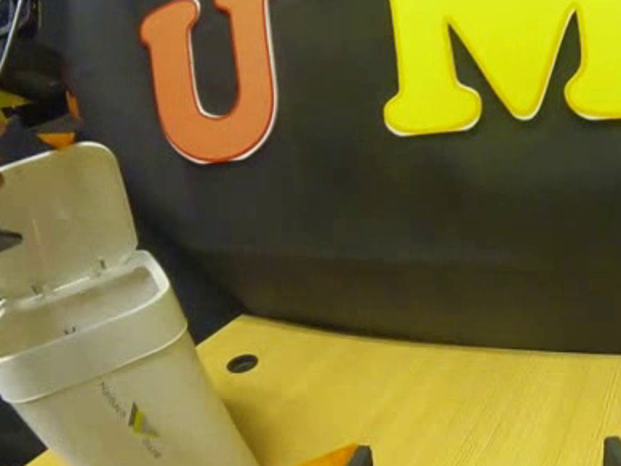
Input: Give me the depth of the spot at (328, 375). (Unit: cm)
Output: 73.3 centimeters.
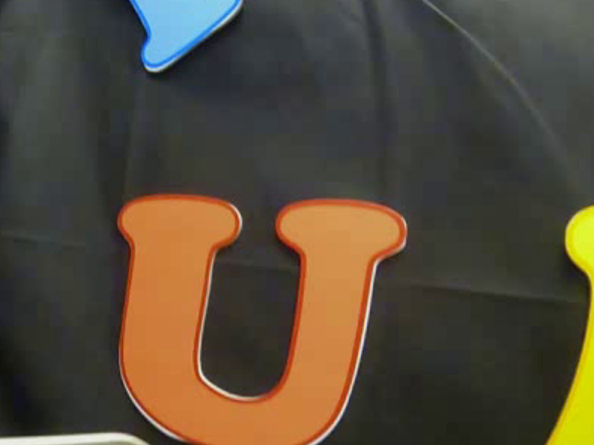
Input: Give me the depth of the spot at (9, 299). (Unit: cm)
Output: 52.6 centimeters.
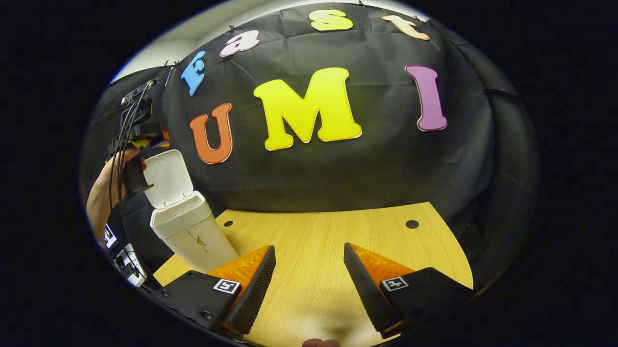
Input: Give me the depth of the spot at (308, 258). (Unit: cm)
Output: 45.1 centimeters.
